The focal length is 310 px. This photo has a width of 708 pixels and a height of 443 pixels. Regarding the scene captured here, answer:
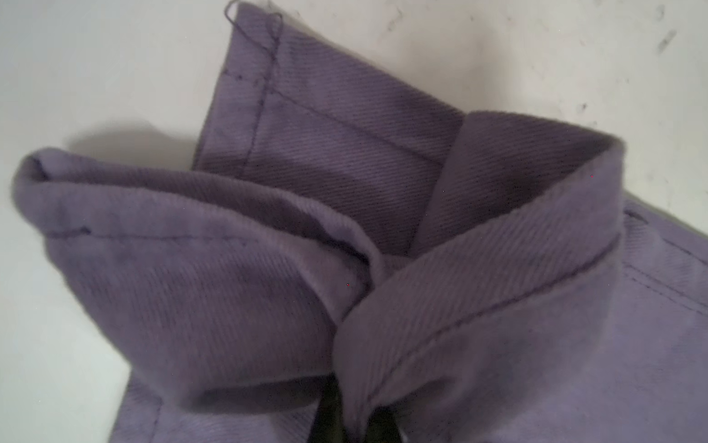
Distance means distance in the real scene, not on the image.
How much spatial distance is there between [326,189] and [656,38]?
0.143m

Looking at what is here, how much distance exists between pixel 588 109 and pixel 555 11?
3.7 centimetres

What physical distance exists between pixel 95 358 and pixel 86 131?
0.068 meters

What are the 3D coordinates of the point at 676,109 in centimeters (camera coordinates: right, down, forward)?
(13.3, -4.4, 12.6)

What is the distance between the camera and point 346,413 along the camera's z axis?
0.079 meters

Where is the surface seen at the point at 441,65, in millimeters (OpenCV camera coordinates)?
(31, -52, 107)

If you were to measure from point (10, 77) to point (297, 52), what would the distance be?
83 millimetres

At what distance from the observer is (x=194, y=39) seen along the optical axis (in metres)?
0.093

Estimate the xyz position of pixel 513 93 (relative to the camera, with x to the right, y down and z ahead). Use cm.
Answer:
(5.9, -4.5, 11.3)

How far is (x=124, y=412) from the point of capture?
103 millimetres

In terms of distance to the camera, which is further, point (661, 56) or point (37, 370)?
point (661, 56)

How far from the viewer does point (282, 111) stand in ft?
0.320

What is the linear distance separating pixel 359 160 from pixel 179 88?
2.38 inches

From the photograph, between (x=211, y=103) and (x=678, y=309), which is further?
(x=678, y=309)

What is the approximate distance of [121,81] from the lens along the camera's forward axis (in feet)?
0.298

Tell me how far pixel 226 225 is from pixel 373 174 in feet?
0.167

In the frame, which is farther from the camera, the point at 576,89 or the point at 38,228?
the point at 576,89

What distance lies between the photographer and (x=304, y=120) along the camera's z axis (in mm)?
99

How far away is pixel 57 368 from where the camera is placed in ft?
0.323

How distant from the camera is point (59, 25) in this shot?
87 millimetres

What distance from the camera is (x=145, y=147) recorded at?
94mm
